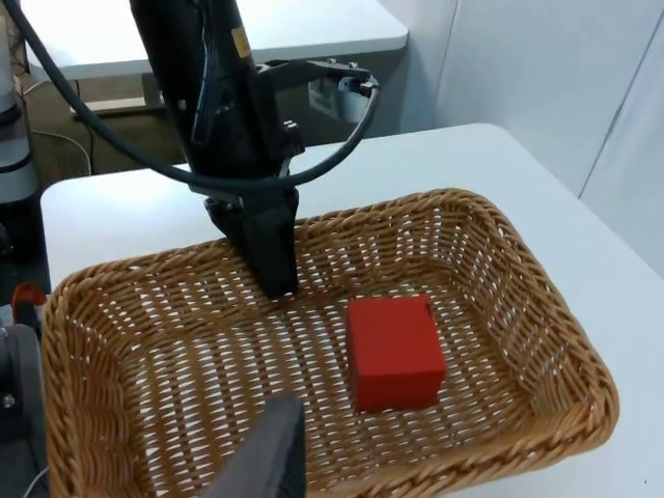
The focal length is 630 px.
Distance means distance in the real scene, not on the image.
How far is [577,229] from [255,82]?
24.25 inches

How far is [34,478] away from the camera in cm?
127.8

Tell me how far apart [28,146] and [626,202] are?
142.2 cm

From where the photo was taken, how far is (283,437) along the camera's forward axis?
9.6 centimetres

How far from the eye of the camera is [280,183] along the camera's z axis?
1.216 feet

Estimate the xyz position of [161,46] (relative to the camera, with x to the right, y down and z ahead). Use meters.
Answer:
(-0.090, -0.117, 0.338)

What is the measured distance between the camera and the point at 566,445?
0.389m

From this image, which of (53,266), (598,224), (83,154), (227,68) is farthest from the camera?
(83,154)

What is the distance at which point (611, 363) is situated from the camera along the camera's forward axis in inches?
26.88

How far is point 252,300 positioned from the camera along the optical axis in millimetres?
554

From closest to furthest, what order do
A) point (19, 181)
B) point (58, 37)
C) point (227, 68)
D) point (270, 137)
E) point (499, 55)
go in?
point (227, 68) → point (270, 137) → point (499, 55) → point (58, 37) → point (19, 181)

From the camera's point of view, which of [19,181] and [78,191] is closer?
[78,191]

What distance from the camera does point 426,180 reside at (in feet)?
2.926

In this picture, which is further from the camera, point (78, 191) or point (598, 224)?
point (598, 224)

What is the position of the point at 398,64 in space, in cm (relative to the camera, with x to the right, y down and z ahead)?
(14.1, -41.9, 131.6)

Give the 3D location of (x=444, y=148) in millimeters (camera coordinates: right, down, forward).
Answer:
(172, -179, 956)

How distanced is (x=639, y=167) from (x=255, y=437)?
813mm

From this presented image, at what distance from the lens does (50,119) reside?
2.228 metres

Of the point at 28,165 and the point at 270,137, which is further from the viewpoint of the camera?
the point at 28,165

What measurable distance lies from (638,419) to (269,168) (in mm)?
472

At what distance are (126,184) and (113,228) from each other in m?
0.088

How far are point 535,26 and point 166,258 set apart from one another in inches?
26.32

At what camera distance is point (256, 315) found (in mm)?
567
